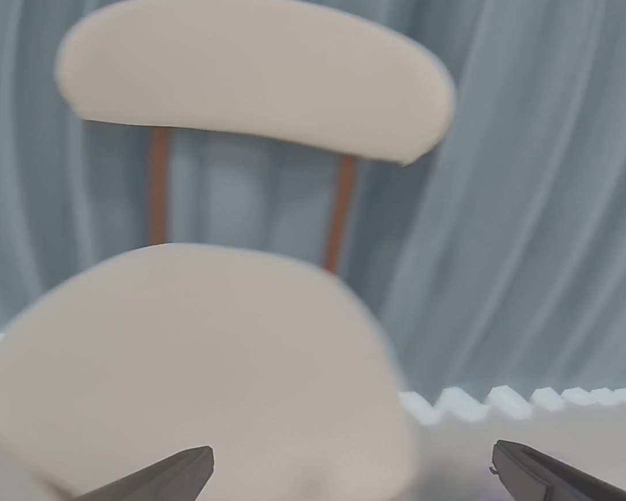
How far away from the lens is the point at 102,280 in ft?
1.082

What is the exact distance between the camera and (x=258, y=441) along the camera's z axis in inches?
6.84

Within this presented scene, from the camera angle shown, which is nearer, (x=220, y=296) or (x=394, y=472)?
(x=394, y=472)

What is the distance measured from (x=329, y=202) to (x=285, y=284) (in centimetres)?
20.4

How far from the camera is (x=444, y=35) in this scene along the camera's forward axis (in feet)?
1.382

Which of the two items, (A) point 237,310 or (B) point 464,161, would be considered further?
(B) point 464,161

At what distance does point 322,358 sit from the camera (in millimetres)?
256

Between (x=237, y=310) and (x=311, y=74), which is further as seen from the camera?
(x=311, y=74)

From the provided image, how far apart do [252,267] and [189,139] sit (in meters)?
0.252

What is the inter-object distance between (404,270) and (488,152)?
289 millimetres

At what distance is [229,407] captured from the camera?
0.199 meters

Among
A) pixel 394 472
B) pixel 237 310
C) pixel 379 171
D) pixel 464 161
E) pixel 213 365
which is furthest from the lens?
pixel 379 171

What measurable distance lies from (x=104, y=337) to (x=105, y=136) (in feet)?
1.146

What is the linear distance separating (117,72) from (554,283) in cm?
86.9

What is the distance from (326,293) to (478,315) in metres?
0.406

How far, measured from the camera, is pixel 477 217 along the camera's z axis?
555 millimetres

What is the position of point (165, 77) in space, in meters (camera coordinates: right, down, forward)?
(-0.185, -0.220, 0.337)

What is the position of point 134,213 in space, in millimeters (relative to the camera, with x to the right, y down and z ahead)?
(-328, -77, 515)

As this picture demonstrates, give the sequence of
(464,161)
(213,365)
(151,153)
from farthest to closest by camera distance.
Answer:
1. (464,161)
2. (151,153)
3. (213,365)

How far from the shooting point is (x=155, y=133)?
1.423 feet

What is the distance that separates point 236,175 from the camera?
1.718 feet

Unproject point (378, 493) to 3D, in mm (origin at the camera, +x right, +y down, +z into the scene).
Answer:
(42, 164, 157)

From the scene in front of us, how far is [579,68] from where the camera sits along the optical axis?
1.208ft
